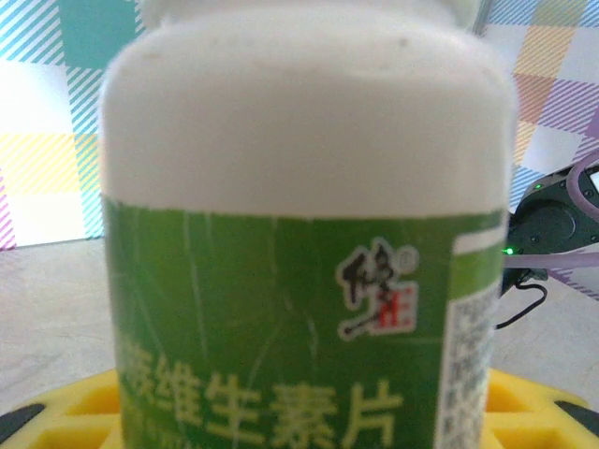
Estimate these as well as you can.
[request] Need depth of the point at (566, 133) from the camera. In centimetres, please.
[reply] Around 70.2 centimetres
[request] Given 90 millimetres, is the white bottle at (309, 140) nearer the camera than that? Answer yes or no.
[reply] Yes
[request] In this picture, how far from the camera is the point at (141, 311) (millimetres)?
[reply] Around 50 millimetres
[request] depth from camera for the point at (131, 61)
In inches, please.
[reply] Around 1.9 inches
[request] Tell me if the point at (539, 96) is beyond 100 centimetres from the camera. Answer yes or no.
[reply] No
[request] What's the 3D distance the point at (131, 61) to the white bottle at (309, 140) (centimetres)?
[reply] Around 2.7 centimetres
